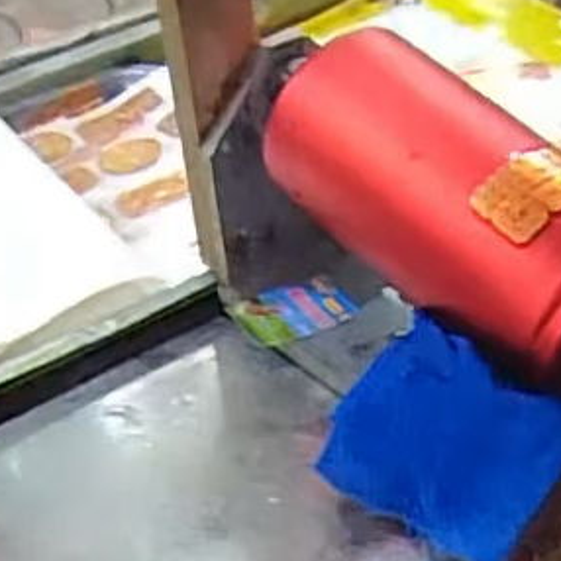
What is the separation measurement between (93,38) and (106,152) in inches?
5.04

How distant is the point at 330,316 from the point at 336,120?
0.111 meters

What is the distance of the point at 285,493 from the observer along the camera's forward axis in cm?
46.5

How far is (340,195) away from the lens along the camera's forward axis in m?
0.474

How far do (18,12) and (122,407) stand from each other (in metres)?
0.471

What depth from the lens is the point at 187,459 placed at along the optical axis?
48.5 cm

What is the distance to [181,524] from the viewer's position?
45.2cm

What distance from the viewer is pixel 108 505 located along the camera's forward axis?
1.515ft

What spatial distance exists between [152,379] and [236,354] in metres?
0.043

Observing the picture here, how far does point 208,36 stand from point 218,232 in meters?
0.093

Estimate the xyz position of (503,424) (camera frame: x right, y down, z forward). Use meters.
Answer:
(0.079, 0.052, 0.397)

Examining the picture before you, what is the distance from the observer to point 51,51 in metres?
0.801

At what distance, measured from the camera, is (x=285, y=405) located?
0.512m

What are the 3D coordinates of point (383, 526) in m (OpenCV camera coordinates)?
(0.040, 0.097, 0.433)

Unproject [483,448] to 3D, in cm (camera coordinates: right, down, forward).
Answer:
(7.2, 6.0, 39.7)

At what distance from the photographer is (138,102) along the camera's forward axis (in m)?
0.752

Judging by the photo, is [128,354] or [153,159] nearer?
[128,354]

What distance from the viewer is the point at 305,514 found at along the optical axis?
1.480 feet

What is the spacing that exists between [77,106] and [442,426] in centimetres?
43.4
